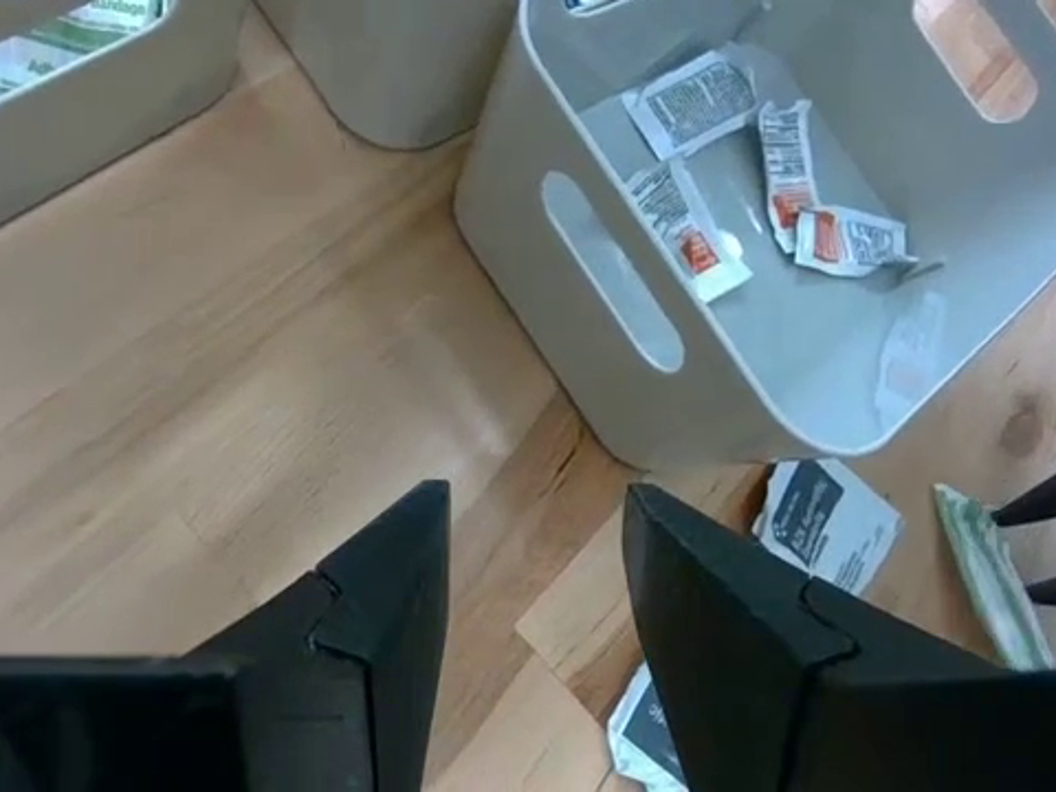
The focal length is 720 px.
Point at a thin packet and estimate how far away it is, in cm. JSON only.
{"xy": [696, 102], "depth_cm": 27.7}
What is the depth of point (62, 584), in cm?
17.6
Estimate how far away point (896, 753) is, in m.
0.05
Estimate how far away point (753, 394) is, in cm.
16.5
